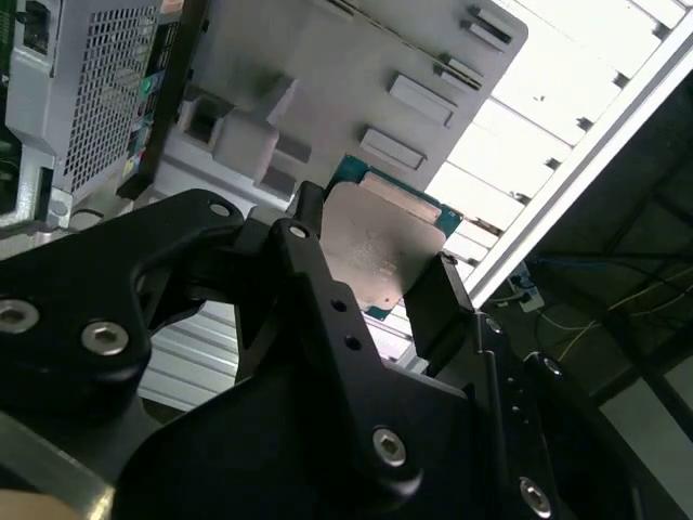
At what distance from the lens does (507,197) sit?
0.40 m

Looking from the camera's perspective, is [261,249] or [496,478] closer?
[496,478]

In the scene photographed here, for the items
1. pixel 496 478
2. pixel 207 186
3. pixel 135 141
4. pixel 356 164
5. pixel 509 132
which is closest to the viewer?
pixel 496 478

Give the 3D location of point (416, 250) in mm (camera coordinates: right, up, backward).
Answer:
(24, 2, -145)

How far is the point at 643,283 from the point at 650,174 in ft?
1.30

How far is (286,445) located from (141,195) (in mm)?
347

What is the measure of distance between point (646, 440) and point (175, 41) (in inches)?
76.97

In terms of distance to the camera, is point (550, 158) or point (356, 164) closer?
point (356, 164)

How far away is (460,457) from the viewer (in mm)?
75

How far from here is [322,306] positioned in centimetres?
8.2

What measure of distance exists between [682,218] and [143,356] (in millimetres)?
1598

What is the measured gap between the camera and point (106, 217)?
0.32 metres

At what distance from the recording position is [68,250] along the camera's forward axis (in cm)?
7.1

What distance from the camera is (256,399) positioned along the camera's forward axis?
6.8 centimetres

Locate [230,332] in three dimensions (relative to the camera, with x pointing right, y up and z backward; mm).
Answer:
(-133, -86, -495)

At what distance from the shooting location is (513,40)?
0.988 feet

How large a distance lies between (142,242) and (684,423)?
56.71 inches

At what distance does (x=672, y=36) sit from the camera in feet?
1.06

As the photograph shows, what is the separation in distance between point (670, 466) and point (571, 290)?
724 mm

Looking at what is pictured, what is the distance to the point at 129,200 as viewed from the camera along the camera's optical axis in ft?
1.13

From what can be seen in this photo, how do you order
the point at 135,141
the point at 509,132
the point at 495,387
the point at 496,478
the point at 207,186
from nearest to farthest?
the point at 496,478 → the point at 495,387 → the point at 135,141 → the point at 509,132 → the point at 207,186

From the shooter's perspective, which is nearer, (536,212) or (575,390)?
(575,390)

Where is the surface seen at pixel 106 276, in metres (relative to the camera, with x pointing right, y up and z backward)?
(-0.039, -0.003, -0.070)
